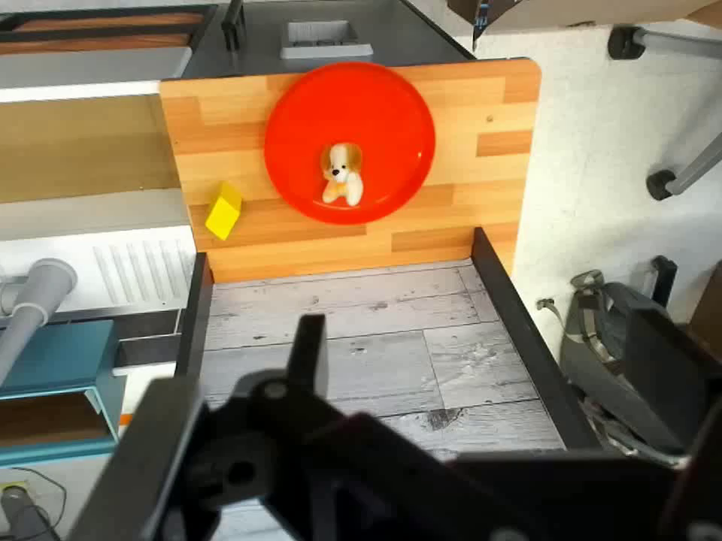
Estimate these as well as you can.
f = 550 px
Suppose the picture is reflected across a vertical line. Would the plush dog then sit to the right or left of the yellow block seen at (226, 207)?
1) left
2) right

1)

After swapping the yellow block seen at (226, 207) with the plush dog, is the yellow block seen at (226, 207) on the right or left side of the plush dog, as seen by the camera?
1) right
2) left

1)

